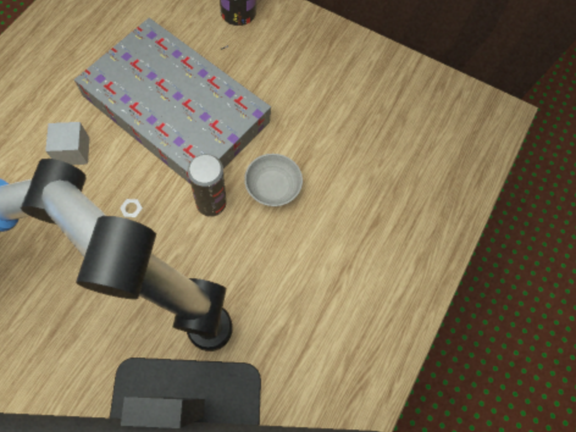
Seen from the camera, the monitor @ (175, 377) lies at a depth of 69.8 cm.
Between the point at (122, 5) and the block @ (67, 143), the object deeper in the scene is the point at (122, 5).
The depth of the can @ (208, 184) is 68.5 cm.
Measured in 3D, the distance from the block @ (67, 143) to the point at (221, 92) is 27.9 cm.
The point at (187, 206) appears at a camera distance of 80.9 cm.
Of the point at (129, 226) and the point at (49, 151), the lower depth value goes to the point at (129, 226).
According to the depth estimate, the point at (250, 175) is 82.2 cm from the camera.
